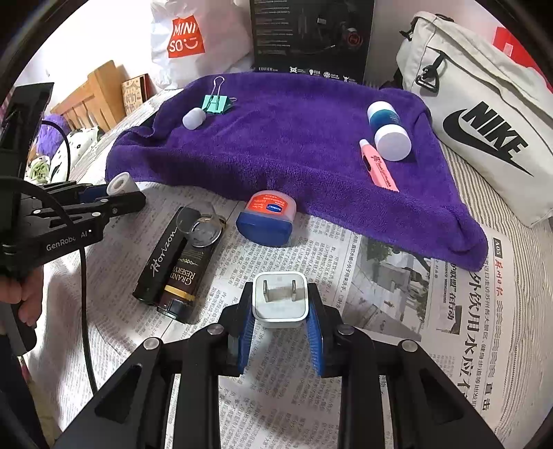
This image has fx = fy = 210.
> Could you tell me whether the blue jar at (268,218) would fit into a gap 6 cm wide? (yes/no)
yes
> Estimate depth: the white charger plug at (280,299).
approximately 9.9 cm
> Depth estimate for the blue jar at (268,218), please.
approximately 13.2 cm
